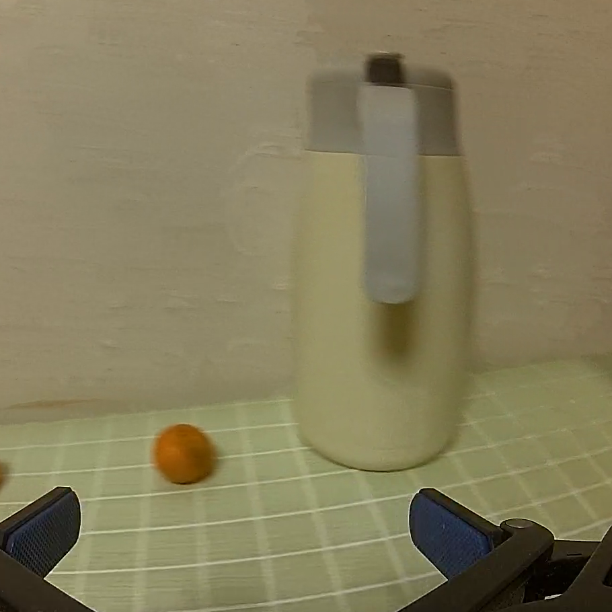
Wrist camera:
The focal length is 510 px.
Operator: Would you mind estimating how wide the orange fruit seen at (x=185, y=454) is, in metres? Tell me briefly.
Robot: Probably around 0.044m.
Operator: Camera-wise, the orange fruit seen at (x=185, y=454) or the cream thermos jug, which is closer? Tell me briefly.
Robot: That would be the cream thermos jug.
